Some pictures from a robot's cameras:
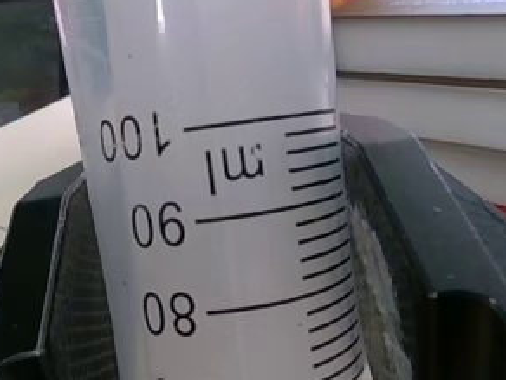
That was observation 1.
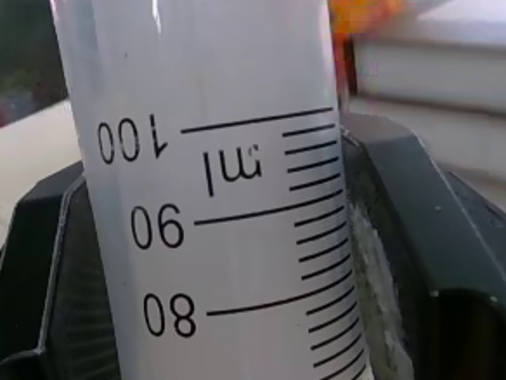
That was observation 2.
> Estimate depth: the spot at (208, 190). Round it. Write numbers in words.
Eight centimetres.
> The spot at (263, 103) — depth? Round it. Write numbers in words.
Eight centimetres.
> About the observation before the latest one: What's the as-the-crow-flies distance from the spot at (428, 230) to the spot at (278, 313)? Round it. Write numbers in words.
Two centimetres.
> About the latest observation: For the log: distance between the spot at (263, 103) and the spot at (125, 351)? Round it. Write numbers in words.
Four centimetres.
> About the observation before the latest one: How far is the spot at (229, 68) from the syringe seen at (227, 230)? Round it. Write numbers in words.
Two centimetres.
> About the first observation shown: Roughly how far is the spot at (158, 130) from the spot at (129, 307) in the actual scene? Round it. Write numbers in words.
Two centimetres.
